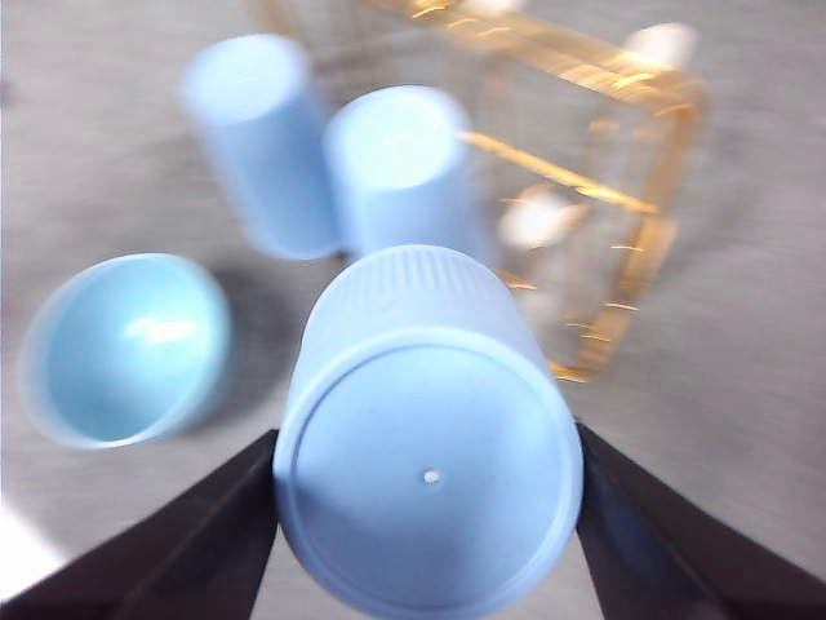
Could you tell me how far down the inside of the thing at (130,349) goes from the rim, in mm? 50
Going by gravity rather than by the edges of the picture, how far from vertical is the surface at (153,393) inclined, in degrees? 78
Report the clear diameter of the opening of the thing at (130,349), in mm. 110
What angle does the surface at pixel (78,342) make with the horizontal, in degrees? 67
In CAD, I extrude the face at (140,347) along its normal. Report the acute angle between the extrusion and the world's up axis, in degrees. 24
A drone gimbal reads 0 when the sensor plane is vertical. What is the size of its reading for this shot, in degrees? 65
